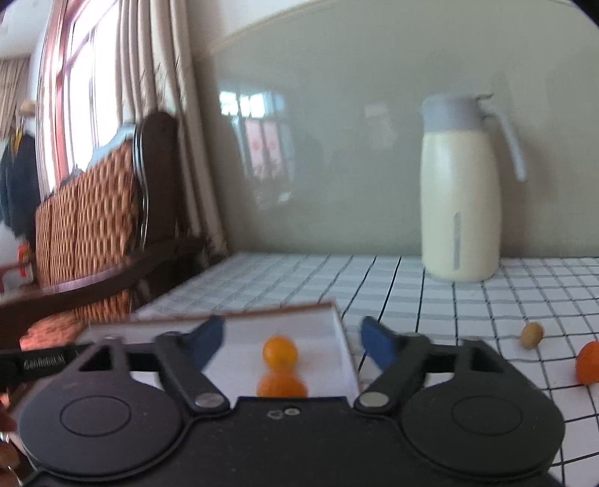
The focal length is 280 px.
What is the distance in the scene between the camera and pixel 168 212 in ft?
2.005

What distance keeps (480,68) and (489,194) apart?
26.1cm

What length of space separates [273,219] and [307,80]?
0.318m

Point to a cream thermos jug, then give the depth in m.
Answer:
[461,202], 0.320 m

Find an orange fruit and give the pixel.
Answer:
[588, 362]

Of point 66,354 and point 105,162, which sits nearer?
point 66,354

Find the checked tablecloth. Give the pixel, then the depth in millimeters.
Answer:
(431, 300), 332 millimeters

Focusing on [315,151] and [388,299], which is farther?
[315,151]

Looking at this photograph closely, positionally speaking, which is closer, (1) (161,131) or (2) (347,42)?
(2) (347,42)

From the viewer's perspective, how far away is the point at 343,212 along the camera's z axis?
0.550 metres

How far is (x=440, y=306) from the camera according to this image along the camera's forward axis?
31.2 cm

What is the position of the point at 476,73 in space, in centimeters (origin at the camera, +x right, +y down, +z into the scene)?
(32.6, -32.4, 33.9)

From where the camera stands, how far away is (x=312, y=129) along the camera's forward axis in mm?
525

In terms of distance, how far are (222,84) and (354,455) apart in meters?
0.730

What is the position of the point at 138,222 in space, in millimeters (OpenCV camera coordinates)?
(-354, -75, 565)

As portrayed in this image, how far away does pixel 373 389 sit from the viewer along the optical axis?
2.41 inches

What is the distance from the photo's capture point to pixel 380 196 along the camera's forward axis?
0.505 m

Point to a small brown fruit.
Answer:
(532,334)

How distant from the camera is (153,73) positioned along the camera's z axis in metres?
0.583

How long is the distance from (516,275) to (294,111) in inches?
20.29

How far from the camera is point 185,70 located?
0.556 meters
